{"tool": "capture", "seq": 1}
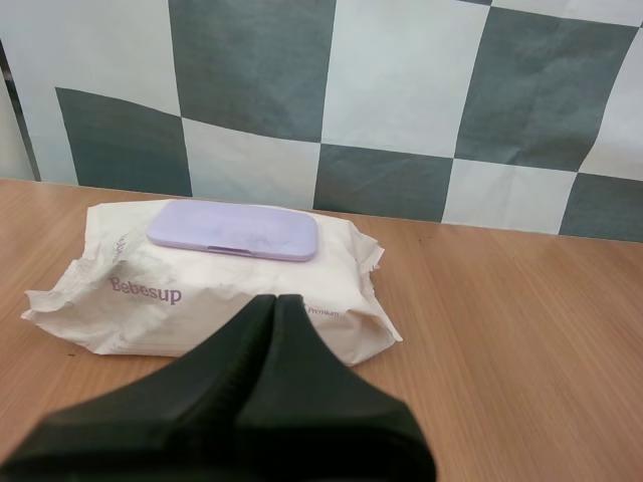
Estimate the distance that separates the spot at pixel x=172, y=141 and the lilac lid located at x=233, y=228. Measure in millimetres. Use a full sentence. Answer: The real-world distance between the spot at pixel x=172, y=141 and the lilac lid located at x=233, y=228 is approximately 223 mm.
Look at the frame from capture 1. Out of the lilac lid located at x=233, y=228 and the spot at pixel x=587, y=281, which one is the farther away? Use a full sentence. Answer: Of the pair the lilac lid located at x=233, y=228 and the spot at pixel x=587, y=281, the one farther out is the spot at pixel x=587, y=281.
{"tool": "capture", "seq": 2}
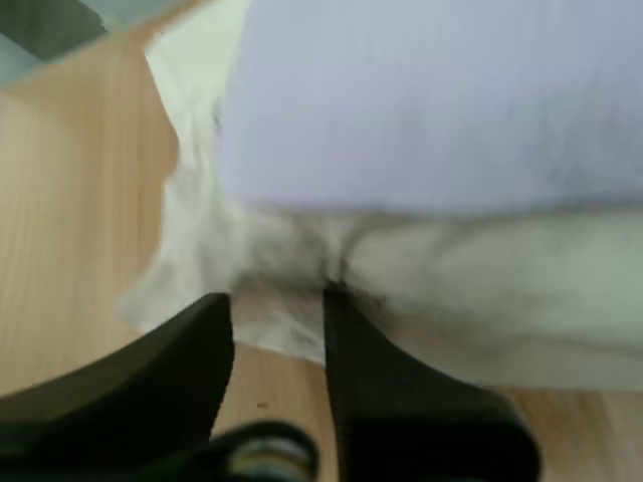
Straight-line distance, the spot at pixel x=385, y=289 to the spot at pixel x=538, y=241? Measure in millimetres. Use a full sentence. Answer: Measured in 3D, the distance from the spot at pixel x=385, y=289 to the spot at pixel x=538, y=241 is 52 mm.
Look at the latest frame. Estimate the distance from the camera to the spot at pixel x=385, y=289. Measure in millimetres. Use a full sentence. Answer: The distance from the camera to the spot at pixel x=385, y=289 is 137 mm.
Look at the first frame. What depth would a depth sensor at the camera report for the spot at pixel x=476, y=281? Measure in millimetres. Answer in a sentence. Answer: The distance from the camera to the spot at pixel x=476, y=281 comes out to 378 mm.
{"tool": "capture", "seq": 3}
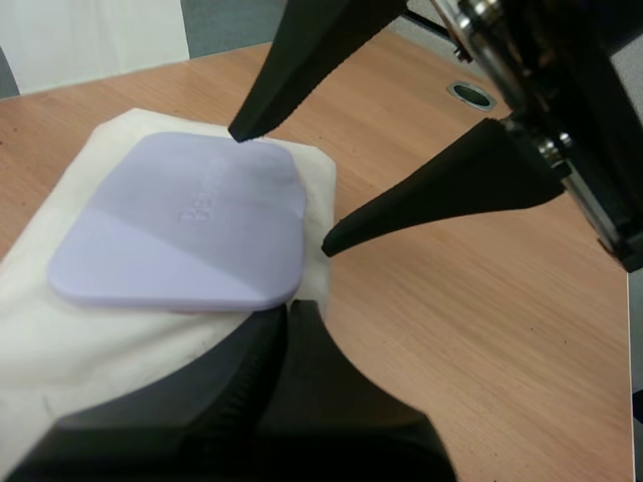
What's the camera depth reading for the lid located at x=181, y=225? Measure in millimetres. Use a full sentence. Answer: From where the picture was taken, the lid located at x=181, y=225 is about 130 mm away.
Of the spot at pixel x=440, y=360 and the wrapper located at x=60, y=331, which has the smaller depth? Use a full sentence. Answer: Of the spot at pixel x=440, y=360 and the wrapper located at x=60, y=331, the one in front from the camera's view is the wrapper located at x=60, y=331.
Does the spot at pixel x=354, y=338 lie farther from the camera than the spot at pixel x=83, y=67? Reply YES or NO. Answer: NO
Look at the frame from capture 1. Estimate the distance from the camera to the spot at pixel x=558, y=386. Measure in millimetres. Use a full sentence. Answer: The distance between the lens and the spot at pixel x=558, y=386 is 282 mm.
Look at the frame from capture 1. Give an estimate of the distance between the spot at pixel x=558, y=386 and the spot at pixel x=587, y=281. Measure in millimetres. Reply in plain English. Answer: Straight-line distance, the spot at pixel x=558, y=386 to the spot at pixel x=587, y=281: 169 mm.
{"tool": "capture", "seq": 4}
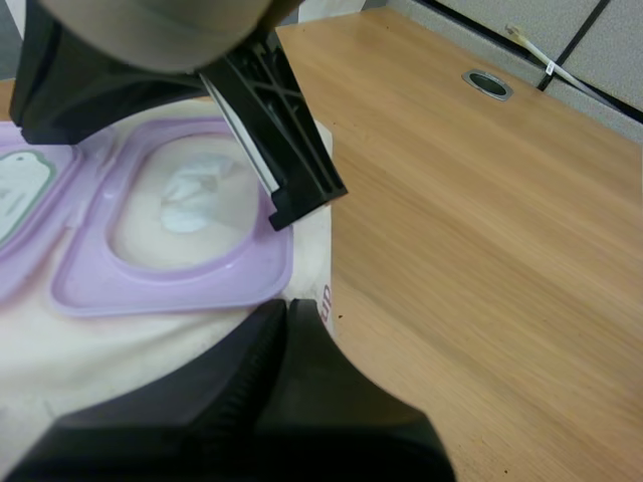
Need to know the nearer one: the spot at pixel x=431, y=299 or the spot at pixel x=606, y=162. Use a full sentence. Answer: Between the spot at pixel x=431, y=299 and the spot at pixel x=606, y=162, the one that comes first in depth is the spot at pixel x=431, y=299.
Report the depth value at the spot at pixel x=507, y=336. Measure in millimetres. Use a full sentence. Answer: Measured from the camera, the spot at pixel x=507, y=336 is 235 mm away.
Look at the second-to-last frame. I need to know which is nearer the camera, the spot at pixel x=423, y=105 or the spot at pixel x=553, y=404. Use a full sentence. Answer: Of the spot at pixel x=423, y=105 and the spot at pixel x=553, y=404, the shallower in depth is the spot at pixel x=553, y=404.
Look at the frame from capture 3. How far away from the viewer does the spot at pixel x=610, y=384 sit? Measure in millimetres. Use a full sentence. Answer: The range from the camera to the spot at pixel x=610, y=384 is 244 mm.
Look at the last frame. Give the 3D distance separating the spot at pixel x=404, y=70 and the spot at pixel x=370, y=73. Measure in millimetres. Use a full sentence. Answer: The straight-line distance between the spot at pixel x=404, y=70 and the spot at pixel x=370, y=73 is 58 mm.
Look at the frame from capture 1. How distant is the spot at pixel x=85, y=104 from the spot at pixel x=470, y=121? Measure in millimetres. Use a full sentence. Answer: The segment joining the spot at pixel x=470, y=121 and the spot at pixel x=85, y=104 has a length of 416 mm.
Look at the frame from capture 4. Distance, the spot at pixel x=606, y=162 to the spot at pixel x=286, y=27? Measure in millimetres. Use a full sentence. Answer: The distance from the spot at pixel x=606, y=162 to the spot at pixel x=286, y=27 is 405 mm.
